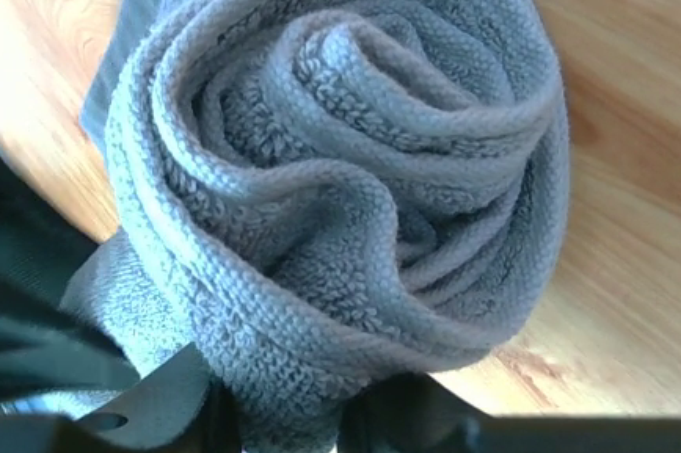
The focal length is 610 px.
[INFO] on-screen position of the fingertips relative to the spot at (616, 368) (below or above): above
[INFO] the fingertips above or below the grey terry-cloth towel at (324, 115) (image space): below
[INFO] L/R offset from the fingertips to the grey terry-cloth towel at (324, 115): 0.5 cm right
